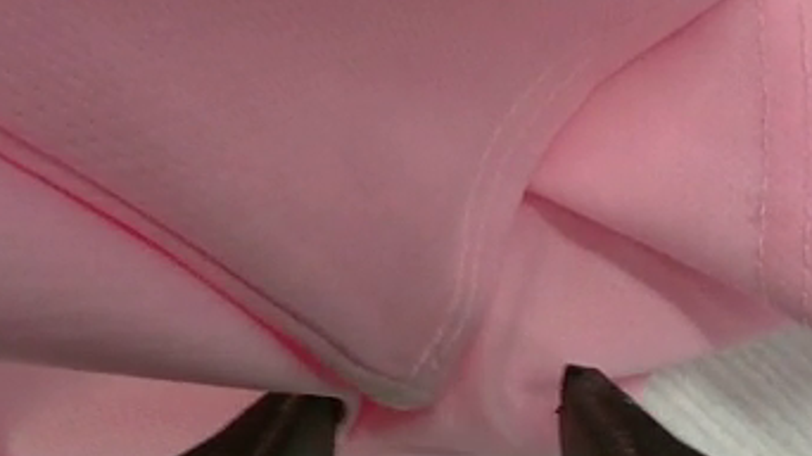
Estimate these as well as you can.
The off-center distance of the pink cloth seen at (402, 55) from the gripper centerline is 0.5 cm to the left.
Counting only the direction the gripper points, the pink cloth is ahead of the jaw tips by 1.3 cm.
